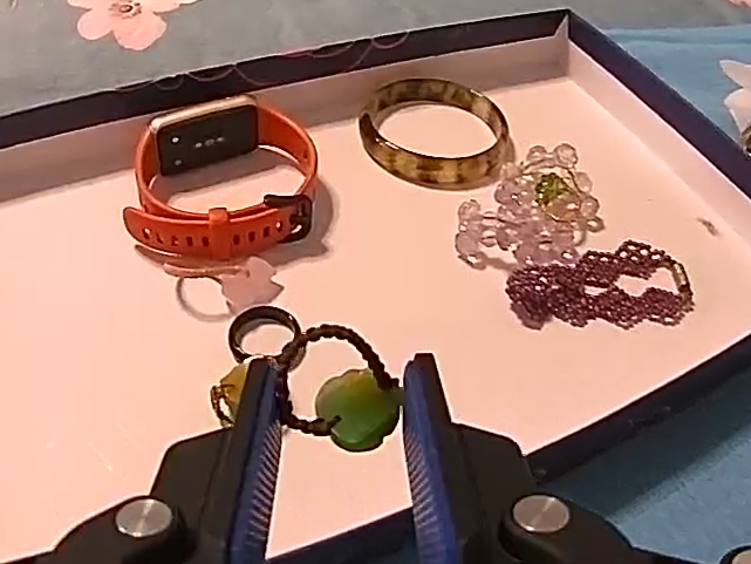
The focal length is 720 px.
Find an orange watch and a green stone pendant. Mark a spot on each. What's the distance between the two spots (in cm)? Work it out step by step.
Orange watch: at (189, 141), depth ~ 26.3 cm
Green stone pendant: at (359, 410), depth ~ 12.2 cm
Gap in the image plane ~ 8.2 cm
Depth gap = 26.3 - 12.2 = 14.1 cm
Total distance = sqrt(gap in the image plane**2 + depth gap**2) = sqrt(8.2**2 + 14.1**2) = 16.3 cm
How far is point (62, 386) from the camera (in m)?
0.198
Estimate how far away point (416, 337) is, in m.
0.221
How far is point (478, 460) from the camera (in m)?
0.093
